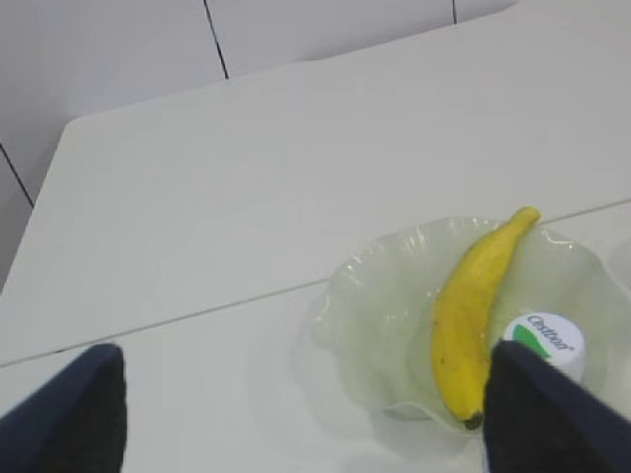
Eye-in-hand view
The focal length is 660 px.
### Is the target, the plate at (373, 319), left or right of where the fingers are?
(A) right
(B) left
A

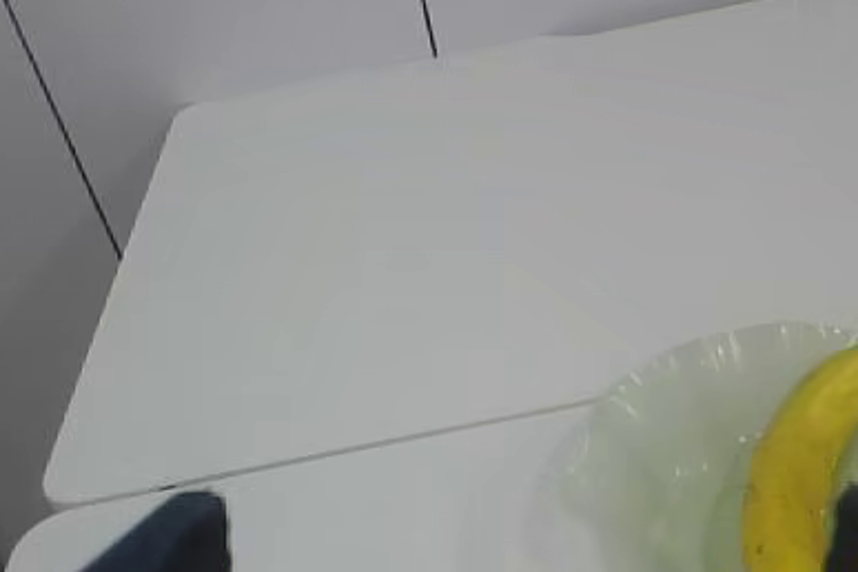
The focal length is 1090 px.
### Is the target, the banana at (803, 473), left or right of where the fingers are?
(A) right
(B) left
A

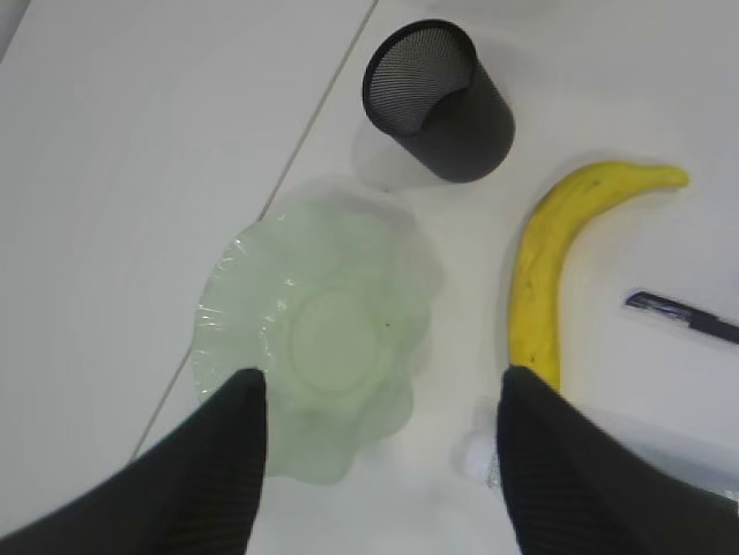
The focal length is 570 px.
### Is the target, the plate at (237, 335), left or right of where the fingers are?
(A) left
(B) right
A

